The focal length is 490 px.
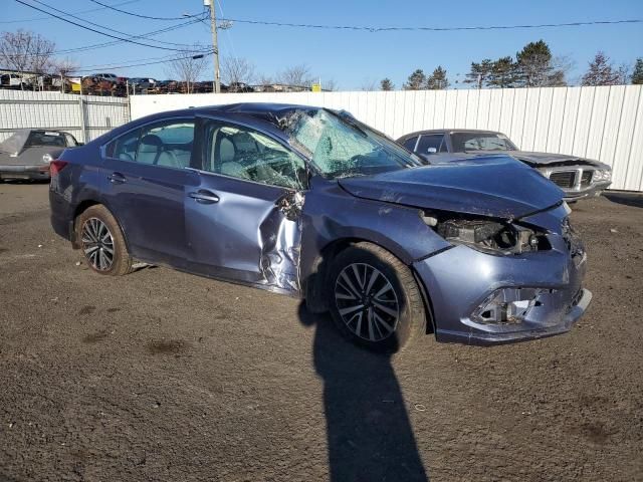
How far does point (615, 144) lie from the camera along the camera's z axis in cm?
1219

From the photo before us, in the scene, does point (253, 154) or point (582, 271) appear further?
point (253, 154)

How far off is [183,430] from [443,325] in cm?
159

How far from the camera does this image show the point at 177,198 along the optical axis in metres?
3.97

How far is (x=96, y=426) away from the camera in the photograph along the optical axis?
101 inches

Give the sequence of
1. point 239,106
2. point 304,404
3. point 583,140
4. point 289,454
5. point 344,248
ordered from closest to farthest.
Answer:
point 289,454 → point 304,404 → point 344,248 → point 239,106 → point 583,140

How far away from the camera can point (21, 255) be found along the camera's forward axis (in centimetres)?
589

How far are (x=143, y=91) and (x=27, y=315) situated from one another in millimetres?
28144

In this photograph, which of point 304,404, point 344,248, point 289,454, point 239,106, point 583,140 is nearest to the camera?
point 289,454

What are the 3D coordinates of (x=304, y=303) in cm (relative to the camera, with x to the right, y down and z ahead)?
(-15, 55, 429)

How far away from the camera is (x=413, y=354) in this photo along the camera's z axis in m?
3.37

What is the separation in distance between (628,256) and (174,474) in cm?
580

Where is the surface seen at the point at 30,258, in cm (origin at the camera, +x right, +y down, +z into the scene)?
(-343, 21, 577)

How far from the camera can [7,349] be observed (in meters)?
3.45

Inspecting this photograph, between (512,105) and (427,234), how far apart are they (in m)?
11.4

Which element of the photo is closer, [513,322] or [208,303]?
[513,322]

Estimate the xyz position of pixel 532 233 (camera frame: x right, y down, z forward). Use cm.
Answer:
(129, -5, 299)

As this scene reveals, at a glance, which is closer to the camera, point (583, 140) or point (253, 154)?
point (253, 154)

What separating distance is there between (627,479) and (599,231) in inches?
240

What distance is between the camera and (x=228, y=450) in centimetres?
239

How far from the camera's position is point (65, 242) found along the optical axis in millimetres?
6625

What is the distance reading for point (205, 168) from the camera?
394cm

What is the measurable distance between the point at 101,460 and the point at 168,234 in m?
2.12
